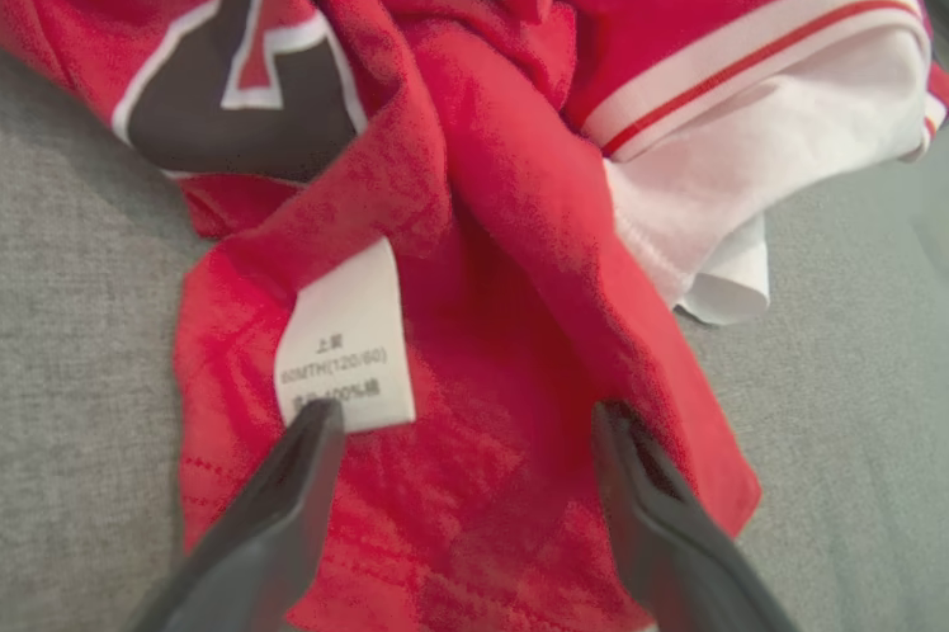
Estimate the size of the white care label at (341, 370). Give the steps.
True size: about 2.9 cm
Edge pixels: (329, 274), (349, 433)
Apparent size = sqrt((349 - 329)^2 + (433 - 274)^2) = 160 px
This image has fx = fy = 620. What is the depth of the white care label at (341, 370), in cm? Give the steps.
Distance from the camera = focal length * true size / apparent size = 620 * 2.9 / 160 = 11.2 cm
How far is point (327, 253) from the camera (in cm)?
10.8
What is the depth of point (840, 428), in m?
0.26
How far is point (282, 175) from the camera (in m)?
0.10
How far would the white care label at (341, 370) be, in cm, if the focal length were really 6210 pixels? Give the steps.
Distance from the camera = focal length * true size / apparent size = 6210 * 2.9 / 160 = 112.6 cm
